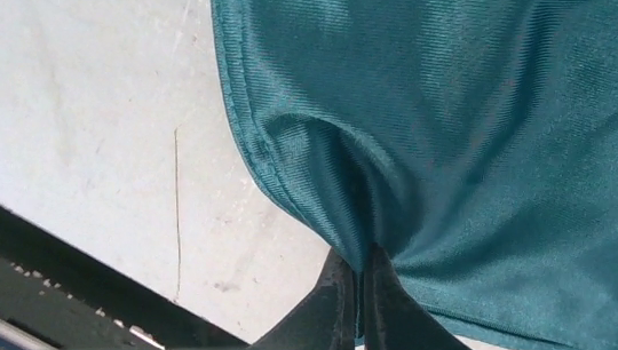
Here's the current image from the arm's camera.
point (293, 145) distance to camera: 13 centimeters
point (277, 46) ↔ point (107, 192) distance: 8 centimeters
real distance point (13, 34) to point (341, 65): 9 centimeters
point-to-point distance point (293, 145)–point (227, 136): 2 centimeters
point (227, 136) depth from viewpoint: 14 centimeters
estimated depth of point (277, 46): 12 centimeters
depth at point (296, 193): 14 centimeters
